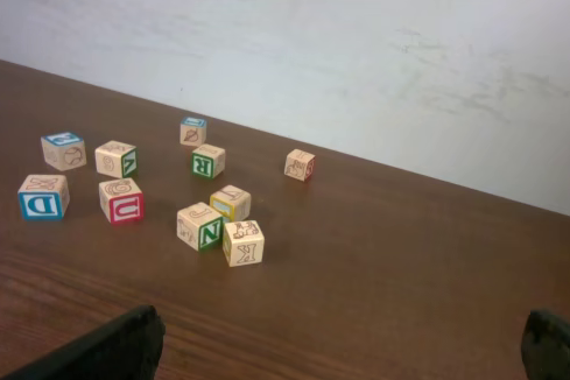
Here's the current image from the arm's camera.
1. The small pale natural-wood alphabet cube seen at 44,190 — depth, in metres?
0.335 m
2. left or right to line up w/ the small pale natural-wood alphabet cube seen at 44,190?
Left
